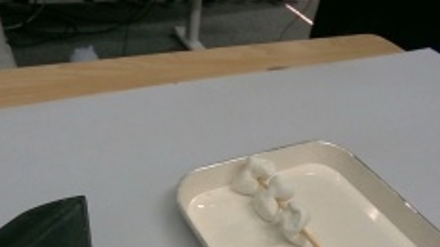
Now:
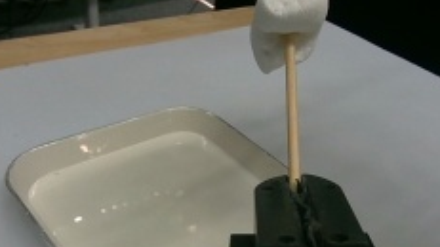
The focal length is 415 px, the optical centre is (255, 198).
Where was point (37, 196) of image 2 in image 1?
[195, 215]
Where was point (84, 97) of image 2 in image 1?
[226, 120]
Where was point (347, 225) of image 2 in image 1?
on the gripper
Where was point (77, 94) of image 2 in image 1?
[219, 115]
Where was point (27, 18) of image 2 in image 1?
[134, 17]
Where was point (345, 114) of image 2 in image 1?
out of view
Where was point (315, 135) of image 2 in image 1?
[439, 180]
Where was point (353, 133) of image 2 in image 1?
out of view
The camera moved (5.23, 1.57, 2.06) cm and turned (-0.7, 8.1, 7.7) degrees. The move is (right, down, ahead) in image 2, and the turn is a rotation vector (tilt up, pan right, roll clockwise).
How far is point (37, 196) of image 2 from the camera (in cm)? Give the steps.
Match in image 1: (195, 215)
Lens distortion: small
Corrected for the turn = (195, 215) rotated by (0.7, -8.1, -7.7) degrees = (136, 223)
Shift in x = 136 − 37 = 99 px
Pixels from centre = 136 − 255 = -119 px
Depth = (focal length × move right − pixels from centre × move ahead) / shift = (415 × 5.23 − (-119) × 2.06) / 99 = (2170.45 − (-245.14)) / 99 = 2415.59 / 99 = 24.4 cm
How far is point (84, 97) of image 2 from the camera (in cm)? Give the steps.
Match in image 1: (226, 120)
Lens distortion: small
Corrected for the turn = (226, 120) rotated by (0.7, -8.1, -7.7) degrees = (155, 122)
Shift in x = 155 − 84 = 71 px
Pixels from centre = 155 − 255 = -100 px
Depth = (focal length × move right − pixels from centre × move ahead) / shift = (415 × 5.23 − (-100) × 2.06) / 71 = (2170.45 − (-206)) / 71 = 2376.45 / 71 = 33.5 cm
